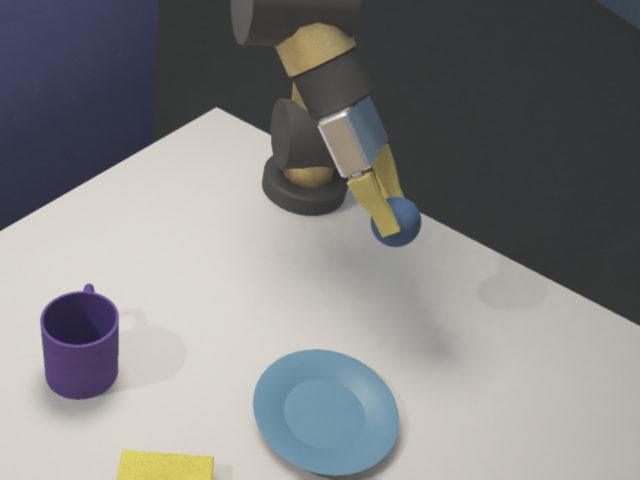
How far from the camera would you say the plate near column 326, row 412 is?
2.6 feet
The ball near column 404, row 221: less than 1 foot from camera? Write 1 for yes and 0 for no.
0
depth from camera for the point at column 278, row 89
9.0 feet
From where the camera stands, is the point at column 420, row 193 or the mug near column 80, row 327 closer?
The mug near column 80, row 327
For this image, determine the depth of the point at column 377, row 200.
2.4 feet
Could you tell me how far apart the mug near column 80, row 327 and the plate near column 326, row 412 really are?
0.9 feet
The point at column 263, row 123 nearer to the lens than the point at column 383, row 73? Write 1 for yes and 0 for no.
1
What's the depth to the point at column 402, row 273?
3.3 feet
